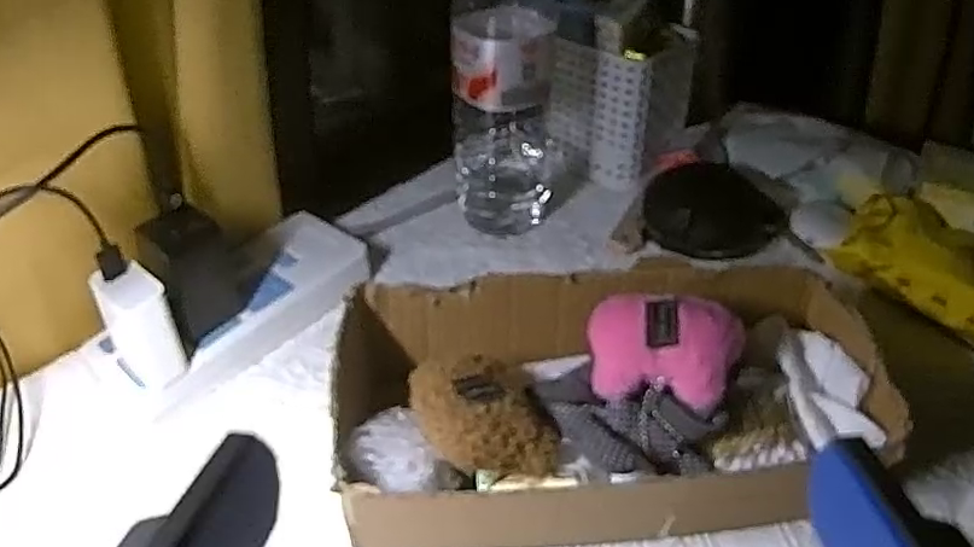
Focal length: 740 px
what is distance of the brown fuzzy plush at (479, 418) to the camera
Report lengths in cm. Around 31.1 centimetres.
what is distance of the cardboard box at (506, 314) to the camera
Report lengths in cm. Around 39.2 centimetres.
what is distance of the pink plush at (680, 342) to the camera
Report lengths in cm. Around 34.1 centimetres.
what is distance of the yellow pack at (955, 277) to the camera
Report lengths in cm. Around 44.0 centimetres.
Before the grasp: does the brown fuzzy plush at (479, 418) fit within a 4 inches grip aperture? Yes.
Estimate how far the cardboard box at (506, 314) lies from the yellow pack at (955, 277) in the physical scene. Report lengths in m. Around 0.300 metres.
